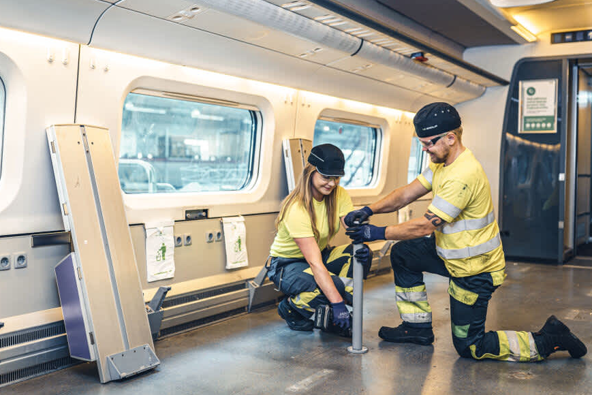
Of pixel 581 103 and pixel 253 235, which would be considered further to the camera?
pixel 581 103

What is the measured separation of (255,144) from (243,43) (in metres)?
1.49

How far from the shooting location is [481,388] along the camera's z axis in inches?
135

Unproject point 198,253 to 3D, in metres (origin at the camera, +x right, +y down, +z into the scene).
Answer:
(-0.84, 0.48, 5.03)

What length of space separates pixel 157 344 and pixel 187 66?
7.07 feet

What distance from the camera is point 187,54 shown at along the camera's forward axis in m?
4.45

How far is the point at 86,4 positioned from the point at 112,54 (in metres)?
0.66

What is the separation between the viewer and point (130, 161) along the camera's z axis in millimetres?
4803

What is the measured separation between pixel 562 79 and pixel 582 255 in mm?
2896

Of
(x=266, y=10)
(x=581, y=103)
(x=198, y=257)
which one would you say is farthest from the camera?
(x=581, y=103)

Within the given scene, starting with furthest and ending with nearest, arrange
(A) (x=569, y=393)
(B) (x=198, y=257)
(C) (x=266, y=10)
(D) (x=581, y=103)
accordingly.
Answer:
(D) (x=581, y=103) → (B) (x=198, y=257) → (C) (x=266, y=10) → (A) (x=569, y=393)

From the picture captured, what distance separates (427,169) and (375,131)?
3.98 m

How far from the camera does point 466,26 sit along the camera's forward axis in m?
7.34

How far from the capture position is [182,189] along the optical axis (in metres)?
5.28

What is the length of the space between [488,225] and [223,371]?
1982 mm

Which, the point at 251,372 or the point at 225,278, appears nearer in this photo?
the point at 251,372

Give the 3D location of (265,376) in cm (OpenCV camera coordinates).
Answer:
(-19, 112, 364)

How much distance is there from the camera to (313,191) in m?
4.45

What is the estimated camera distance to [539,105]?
8469 mm

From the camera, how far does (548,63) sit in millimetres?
8417

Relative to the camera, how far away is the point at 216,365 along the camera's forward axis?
12.7ft

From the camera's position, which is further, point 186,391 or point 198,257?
point 198,257

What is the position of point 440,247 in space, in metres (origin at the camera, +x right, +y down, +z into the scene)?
(0.98, 0.34, 3.95)
